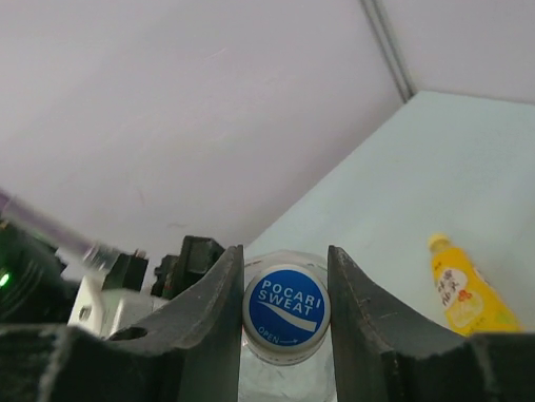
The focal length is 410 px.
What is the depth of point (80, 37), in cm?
66.1
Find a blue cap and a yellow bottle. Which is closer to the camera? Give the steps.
Blue cap: at (288, 305), depth ≈ 12.6 cm
Yellow bottle: at (474, 308), depth ≈ 44.9 cm
Depths: 12.6 < 44.9
Closer: blue cap
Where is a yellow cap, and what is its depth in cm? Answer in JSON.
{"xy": [439, 237], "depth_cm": 58.6}
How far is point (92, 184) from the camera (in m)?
0.75
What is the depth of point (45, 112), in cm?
67.5
